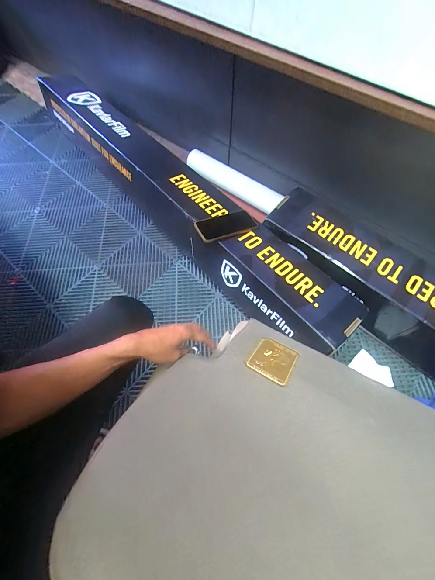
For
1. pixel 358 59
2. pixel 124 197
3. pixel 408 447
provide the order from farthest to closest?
pixel 124 197, pixel 358 59, pixel 408 447

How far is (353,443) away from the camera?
34.4 cm

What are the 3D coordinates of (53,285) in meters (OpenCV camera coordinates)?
(-0.570, -0.014, 0.851)

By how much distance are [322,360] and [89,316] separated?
727mm

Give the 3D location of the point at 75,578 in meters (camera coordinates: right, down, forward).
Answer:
(-0.123, 0.250, 0.212)

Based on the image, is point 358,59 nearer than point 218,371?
No

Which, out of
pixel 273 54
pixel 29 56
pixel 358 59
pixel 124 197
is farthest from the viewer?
pixel 29 56

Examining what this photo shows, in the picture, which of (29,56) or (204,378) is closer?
(204,378)

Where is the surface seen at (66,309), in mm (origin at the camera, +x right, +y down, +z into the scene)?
(-505, 65, 818)

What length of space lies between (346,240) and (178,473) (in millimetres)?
645

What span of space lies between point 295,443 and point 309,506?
0.226ft

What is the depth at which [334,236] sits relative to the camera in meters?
0.664

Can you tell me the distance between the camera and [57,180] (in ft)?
3.506

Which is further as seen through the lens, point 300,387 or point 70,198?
point 70,198

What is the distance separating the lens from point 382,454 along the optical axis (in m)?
0.335

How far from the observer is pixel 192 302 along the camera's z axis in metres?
0.817

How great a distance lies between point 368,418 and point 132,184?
980mm

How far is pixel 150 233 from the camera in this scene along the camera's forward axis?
36.77 inches

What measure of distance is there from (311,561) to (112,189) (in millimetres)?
1154

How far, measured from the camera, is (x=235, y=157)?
962 mm

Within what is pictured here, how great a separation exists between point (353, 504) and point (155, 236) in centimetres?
87.1

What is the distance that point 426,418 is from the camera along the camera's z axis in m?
0.404

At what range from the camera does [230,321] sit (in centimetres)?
79.7
